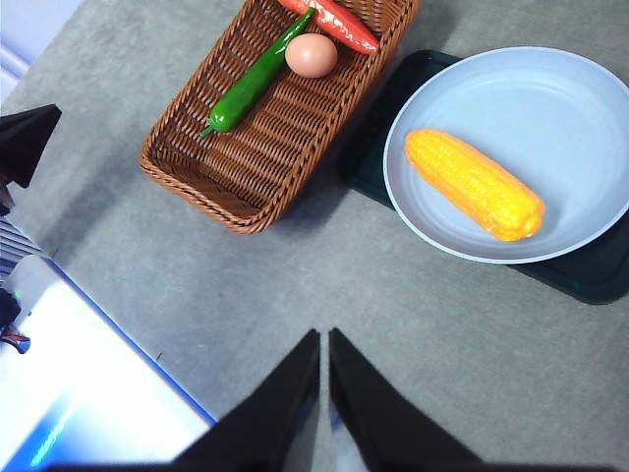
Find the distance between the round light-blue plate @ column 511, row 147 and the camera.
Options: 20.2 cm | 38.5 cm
38.5 cm
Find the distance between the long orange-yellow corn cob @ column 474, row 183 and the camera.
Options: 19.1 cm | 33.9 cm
33.9 cm
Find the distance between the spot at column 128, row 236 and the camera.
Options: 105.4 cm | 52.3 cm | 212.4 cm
52.3 cm
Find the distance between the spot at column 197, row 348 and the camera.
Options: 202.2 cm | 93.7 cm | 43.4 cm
43.4 cm
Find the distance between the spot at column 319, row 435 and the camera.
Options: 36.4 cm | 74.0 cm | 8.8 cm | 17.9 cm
36.4 cm
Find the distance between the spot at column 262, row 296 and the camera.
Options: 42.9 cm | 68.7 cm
42.9 cm
